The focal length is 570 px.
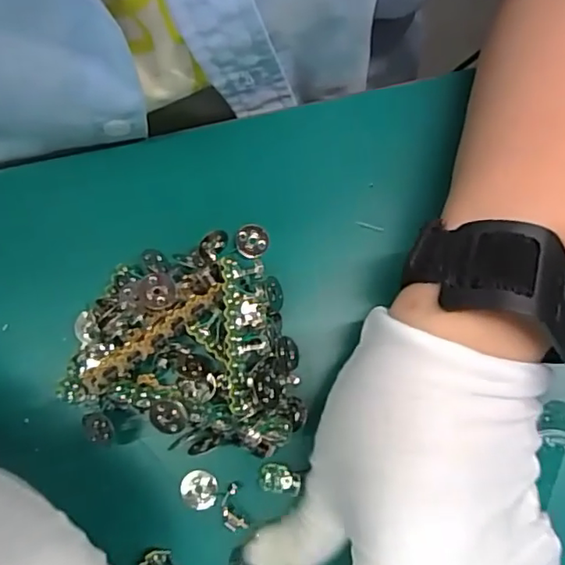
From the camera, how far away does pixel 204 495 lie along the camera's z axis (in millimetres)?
245

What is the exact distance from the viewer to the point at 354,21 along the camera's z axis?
237 millimetres

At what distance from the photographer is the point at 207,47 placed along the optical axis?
22.3cm

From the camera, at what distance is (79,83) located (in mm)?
222

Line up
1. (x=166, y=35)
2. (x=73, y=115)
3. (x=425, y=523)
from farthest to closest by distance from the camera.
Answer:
(x=73, y=115), (x=166, y=35), (x=425, y=523)

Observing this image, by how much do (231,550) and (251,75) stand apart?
204mm

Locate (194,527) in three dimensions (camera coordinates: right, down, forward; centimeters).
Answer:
(-3.7, 10.4, 24.4)

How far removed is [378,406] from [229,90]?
0.15 metres

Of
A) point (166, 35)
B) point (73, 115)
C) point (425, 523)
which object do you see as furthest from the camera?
point (73, 115)

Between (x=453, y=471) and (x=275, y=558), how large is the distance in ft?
0.28

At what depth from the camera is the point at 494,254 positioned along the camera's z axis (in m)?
0.19

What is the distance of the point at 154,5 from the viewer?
20.4 centimetres

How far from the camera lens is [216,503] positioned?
0.800 feet

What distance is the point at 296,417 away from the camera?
24.6cm

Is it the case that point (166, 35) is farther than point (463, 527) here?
Yes

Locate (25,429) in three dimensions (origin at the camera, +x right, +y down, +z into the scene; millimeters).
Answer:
(-114, 65, 255)

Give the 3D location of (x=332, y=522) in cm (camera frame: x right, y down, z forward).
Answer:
(1.8, 8.7, 20.9)

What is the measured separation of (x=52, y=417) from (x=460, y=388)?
181mm

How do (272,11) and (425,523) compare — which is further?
(272,11)

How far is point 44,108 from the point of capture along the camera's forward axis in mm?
228

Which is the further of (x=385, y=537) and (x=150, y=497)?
(x=150, y=497)

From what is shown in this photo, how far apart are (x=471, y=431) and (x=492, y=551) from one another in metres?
0.04

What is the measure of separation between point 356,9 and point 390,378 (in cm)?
14.7
